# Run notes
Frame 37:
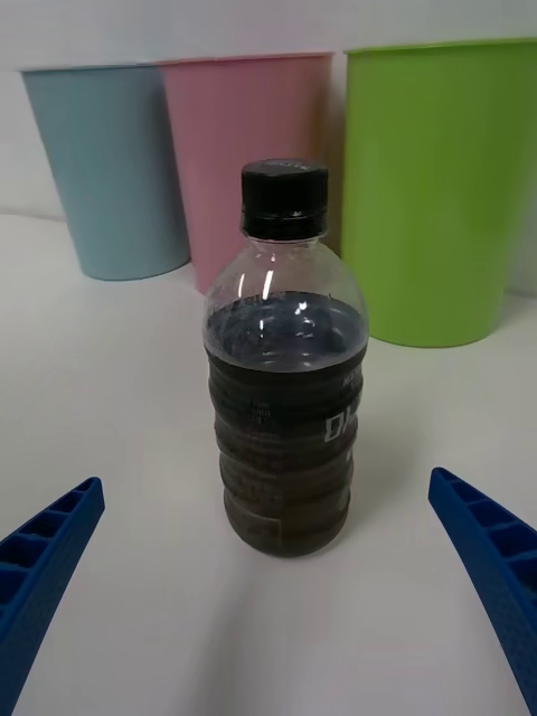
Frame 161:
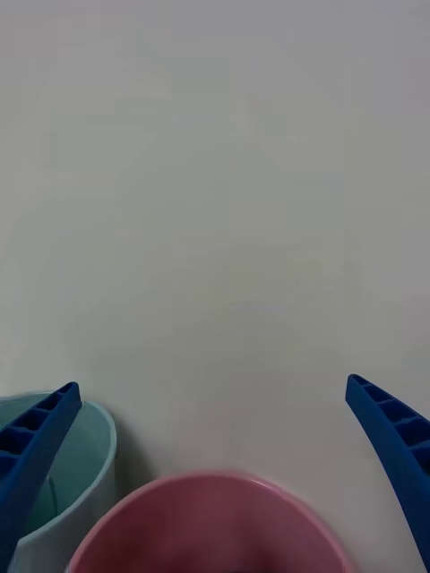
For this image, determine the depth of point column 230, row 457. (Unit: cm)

26.3 centimeters.

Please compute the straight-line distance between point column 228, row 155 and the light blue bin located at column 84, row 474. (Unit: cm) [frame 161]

About 31.8 centimeters.

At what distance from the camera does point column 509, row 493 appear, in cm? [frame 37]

Looks like 25.2 centimeters.

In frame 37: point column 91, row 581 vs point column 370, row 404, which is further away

I'd go with point column 370, row 404.

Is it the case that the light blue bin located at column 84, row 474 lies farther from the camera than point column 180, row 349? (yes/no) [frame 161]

yes

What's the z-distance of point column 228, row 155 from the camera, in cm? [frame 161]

Roughly 20.4 centimeters.

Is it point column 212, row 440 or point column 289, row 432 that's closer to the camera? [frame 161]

It looks like point column 289, row 432 is nearer.

